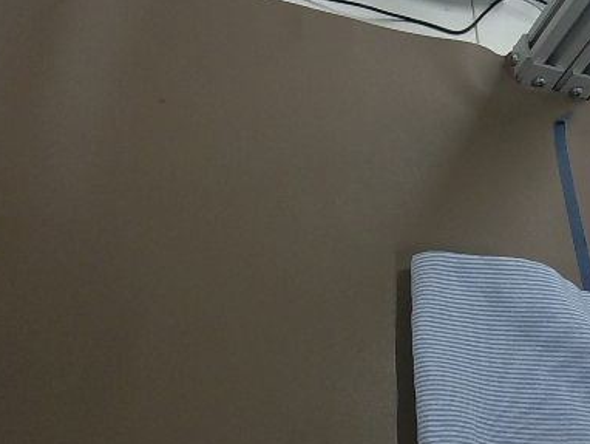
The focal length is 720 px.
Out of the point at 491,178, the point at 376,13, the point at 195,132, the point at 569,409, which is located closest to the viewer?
the point at 569,409

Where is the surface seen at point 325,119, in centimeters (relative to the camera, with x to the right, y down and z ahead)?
(1.9, -6.6, 46.2)

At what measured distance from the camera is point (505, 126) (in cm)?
50.1

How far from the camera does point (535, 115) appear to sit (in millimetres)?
514

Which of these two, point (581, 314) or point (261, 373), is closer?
point (261, 373)

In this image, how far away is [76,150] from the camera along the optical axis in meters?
0.40

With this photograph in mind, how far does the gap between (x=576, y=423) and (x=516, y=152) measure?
0.637ft

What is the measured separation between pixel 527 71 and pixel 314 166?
192mm

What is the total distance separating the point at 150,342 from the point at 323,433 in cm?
9.4

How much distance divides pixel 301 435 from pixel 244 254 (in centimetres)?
10.1

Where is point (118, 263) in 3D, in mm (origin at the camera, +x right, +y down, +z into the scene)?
(-88, 21, 375)

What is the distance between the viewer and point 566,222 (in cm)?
46.8

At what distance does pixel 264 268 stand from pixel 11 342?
12.6cm

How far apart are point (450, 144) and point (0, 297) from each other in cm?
28.5

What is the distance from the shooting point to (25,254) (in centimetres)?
36.7

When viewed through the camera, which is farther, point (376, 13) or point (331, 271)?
point (376, 13)

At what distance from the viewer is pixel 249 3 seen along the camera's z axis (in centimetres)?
50.2

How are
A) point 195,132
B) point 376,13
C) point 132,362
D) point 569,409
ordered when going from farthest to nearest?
1. point 376,13
2. point 195,132
3. point 569,409
4. point 132,362

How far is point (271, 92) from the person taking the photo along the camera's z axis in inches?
18.22

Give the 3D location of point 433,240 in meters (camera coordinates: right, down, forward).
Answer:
(0.084, 0.011, 0.433)

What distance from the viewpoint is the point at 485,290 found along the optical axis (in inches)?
16.02

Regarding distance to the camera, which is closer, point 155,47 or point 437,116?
point 155,47

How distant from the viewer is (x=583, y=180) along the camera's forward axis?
492 millimetres
